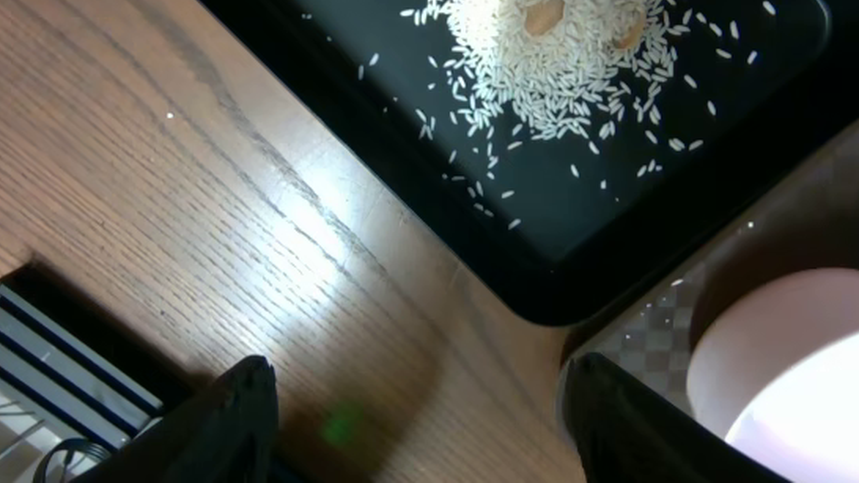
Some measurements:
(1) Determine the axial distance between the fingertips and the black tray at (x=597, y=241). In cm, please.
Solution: 13.9 centimeters
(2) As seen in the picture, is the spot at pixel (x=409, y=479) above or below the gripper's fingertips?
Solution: Below
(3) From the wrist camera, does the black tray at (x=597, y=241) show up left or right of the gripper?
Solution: Right
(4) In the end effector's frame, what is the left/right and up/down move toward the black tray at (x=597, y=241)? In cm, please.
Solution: Right by 8.6 centimeters, then down by 5.2 centimeters
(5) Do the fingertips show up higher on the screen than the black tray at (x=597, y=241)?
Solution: No
